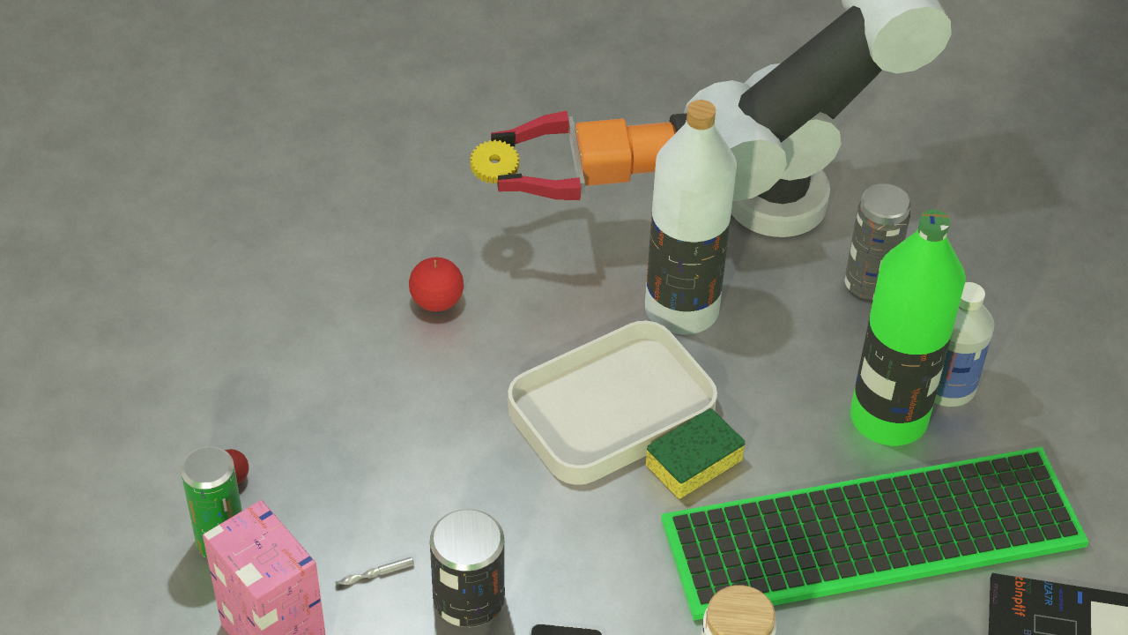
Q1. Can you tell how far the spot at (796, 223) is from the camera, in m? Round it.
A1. 2.3 metres

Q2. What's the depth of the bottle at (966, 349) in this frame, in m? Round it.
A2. 2.1 metres

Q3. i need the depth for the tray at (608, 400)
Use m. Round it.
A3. 2.2 metres

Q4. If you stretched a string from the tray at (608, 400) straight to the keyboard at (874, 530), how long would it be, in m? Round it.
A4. 0.3 metres

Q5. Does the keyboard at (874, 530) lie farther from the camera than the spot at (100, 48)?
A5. Nope

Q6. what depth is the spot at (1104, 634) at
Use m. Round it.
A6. 2.0 metres

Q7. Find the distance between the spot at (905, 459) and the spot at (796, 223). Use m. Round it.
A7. 0.4 metres

